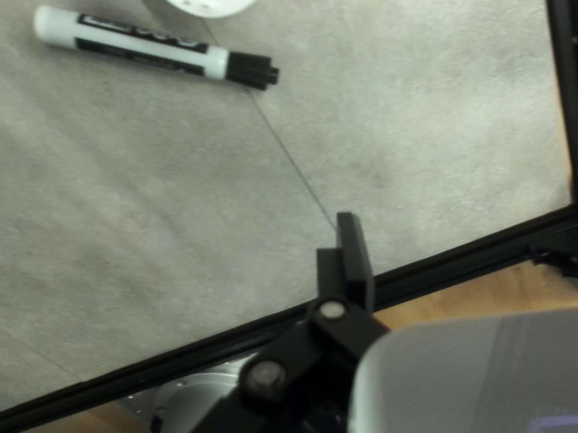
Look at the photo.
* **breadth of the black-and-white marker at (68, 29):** 16 millimetres
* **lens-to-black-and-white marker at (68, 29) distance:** 209 millimetres
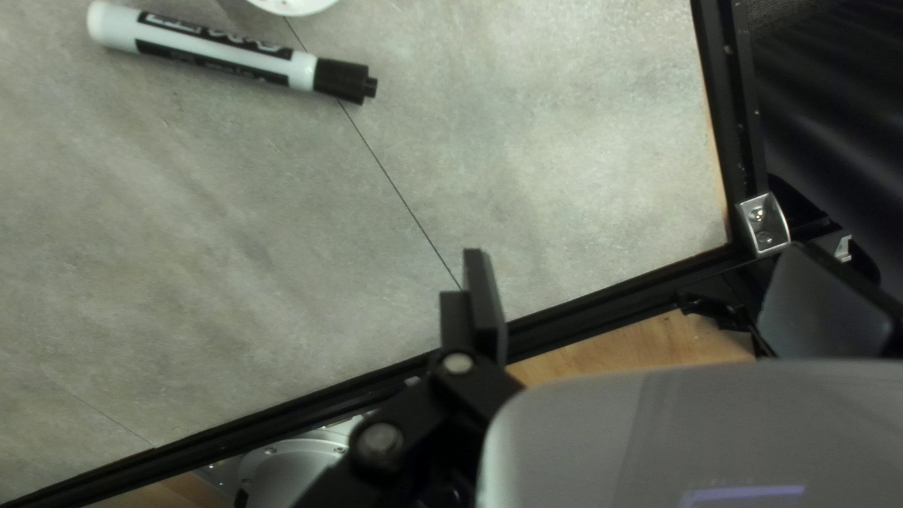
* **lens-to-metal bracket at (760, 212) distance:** 283 millimetres
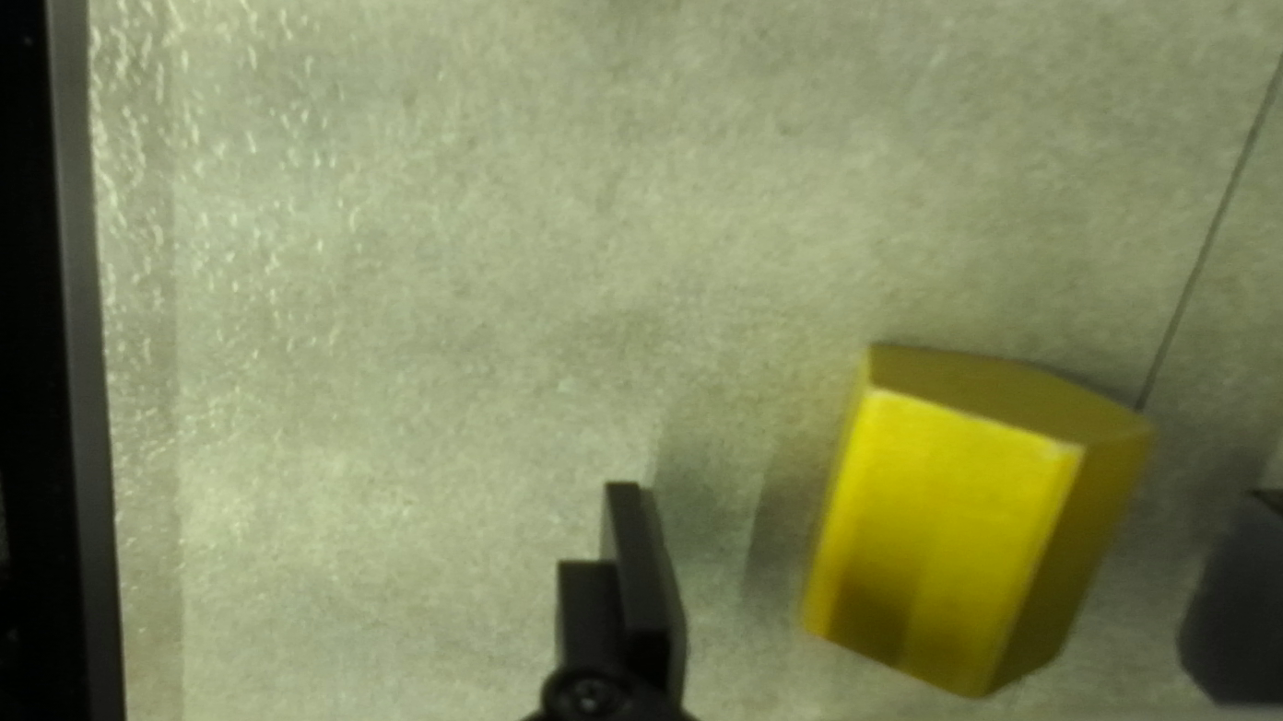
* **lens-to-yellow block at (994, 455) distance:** 129 millimetres
